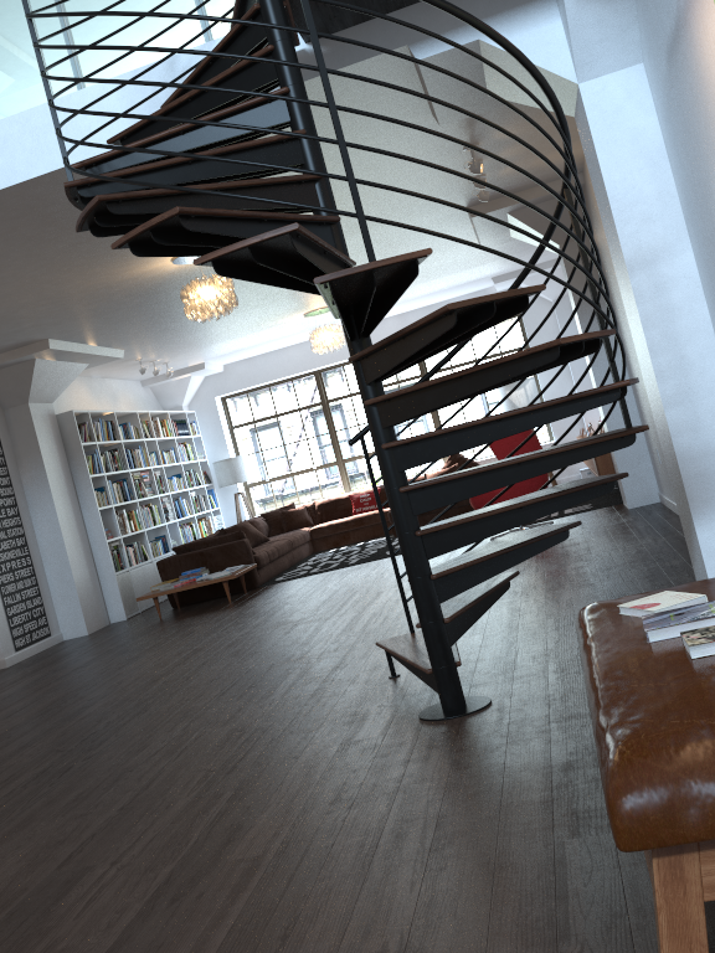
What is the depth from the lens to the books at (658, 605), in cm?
312.7
